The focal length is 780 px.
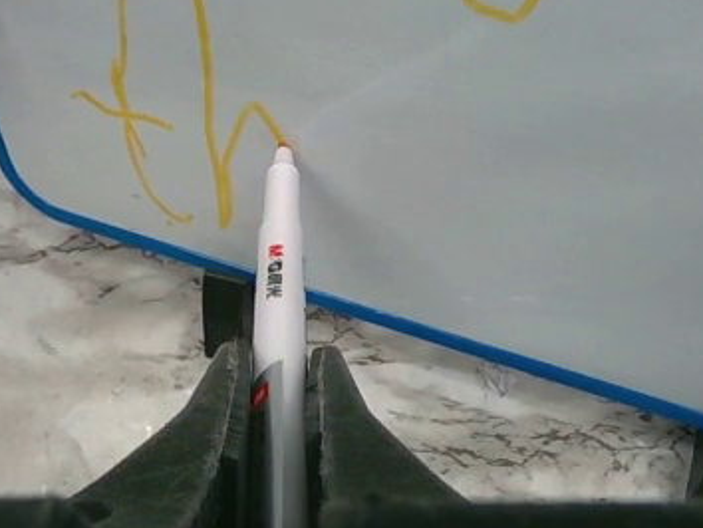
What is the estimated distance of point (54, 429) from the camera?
0.801 ft

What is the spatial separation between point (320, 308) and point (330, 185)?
0.196 ft

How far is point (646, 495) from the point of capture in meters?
0.215

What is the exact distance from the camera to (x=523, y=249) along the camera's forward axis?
0.187 m

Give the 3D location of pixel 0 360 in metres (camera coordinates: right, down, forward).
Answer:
(-0.118, 0.032, 0.256)

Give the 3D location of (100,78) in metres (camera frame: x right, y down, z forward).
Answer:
(-0.067, -0.050, 0.206)

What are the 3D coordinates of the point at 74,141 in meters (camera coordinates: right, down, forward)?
(-0.082, -0.036, 0.227)

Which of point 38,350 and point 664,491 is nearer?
point 664,491

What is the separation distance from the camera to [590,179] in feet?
0.547

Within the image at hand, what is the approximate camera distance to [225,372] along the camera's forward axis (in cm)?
12.9

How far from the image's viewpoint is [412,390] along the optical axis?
0.234 metres

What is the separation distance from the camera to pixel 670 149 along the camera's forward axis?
0.509ft

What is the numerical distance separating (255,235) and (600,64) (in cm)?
11.0

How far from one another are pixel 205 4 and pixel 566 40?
0.082 m

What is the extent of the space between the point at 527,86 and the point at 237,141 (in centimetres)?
7.9

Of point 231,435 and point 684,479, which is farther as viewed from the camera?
point 684,479

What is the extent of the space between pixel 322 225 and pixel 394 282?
25mm

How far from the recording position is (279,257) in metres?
0.157

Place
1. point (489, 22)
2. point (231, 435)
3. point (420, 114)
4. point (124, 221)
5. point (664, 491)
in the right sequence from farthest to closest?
point (124, 221) → point (664, 491) → point (420, 114) → point (489, 22) → point (231, 435)

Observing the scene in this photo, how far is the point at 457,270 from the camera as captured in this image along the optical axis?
0.659 feet

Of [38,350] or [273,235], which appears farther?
[38,350]

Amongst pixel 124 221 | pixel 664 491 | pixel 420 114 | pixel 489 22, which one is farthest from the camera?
pixel 124 221
